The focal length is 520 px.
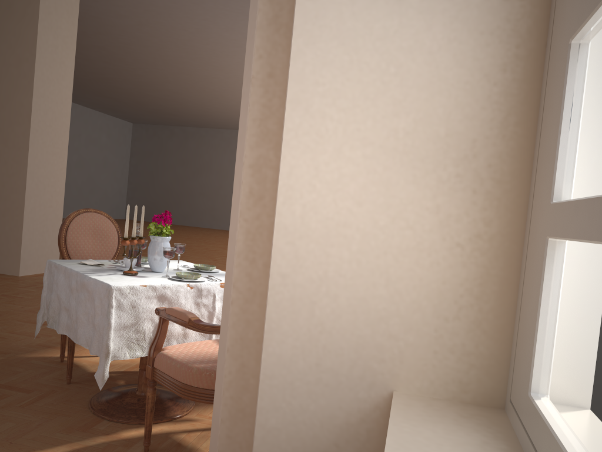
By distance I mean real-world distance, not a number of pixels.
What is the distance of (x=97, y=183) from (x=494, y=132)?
817 inches

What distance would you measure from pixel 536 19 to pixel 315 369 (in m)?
0.57

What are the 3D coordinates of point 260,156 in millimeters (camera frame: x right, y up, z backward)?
(-76, 141, -968)

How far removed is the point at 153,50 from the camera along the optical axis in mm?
10635

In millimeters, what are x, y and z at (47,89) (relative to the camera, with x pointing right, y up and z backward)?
(-2934, 1651, -6043)

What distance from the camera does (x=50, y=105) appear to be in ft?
20.0

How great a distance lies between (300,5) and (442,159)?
31 cm

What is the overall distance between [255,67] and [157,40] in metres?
9.92

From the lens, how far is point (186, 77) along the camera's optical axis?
1264 cm

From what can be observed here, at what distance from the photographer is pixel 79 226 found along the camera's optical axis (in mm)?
3177

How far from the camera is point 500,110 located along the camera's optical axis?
0.70 m

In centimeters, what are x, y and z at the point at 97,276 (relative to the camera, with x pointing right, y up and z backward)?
(-88, -19, -225)

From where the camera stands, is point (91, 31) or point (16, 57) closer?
point (16, 57)

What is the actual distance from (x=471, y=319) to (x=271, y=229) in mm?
403

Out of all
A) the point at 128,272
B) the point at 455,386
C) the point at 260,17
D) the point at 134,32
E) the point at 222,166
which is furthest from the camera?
the point at 222,166

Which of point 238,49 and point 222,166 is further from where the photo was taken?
point 222,166

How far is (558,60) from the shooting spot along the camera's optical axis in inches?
24.2

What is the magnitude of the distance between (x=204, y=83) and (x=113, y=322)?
11939 mm

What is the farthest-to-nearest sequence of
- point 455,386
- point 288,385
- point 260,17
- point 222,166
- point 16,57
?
point 222,166
point 16,57
point 260,17
point 288,385
point 455,386

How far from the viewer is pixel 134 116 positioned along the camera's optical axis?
65.1 feet

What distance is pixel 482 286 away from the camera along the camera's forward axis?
71 cm

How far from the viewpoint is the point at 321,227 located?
761 mm

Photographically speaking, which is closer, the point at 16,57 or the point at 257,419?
the point at 257,419
